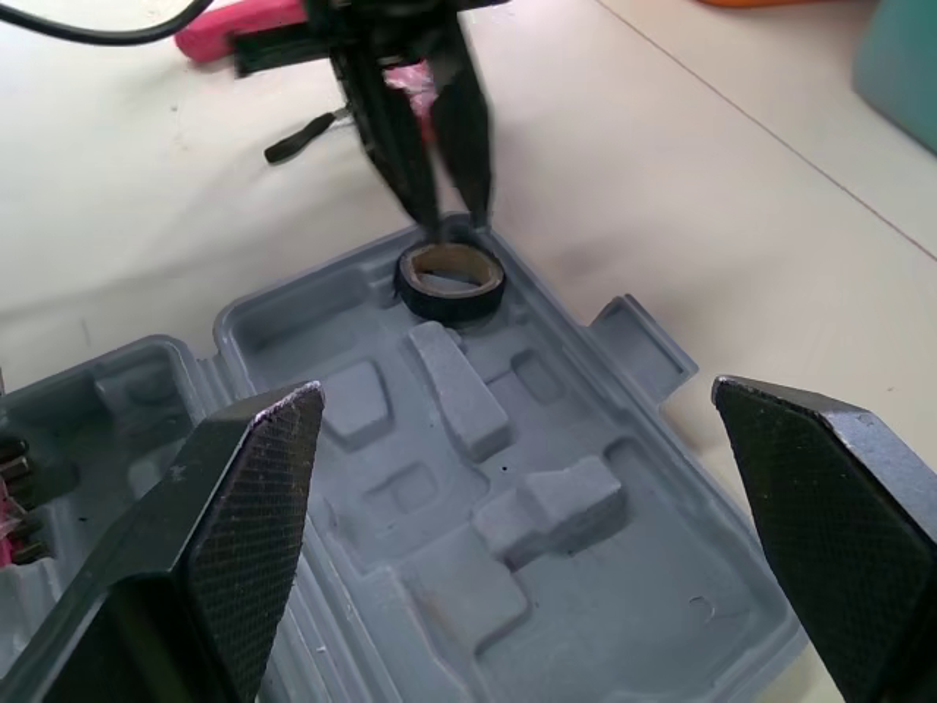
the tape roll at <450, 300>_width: 45 mm
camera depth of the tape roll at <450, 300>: 224 mm
